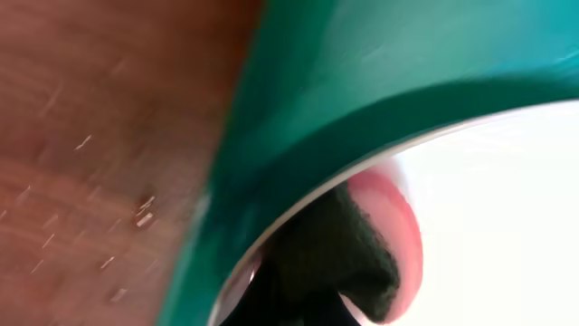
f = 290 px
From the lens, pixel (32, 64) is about 81 mm away.
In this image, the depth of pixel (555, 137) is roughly 86 mm.
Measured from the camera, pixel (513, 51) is 76 mm away.
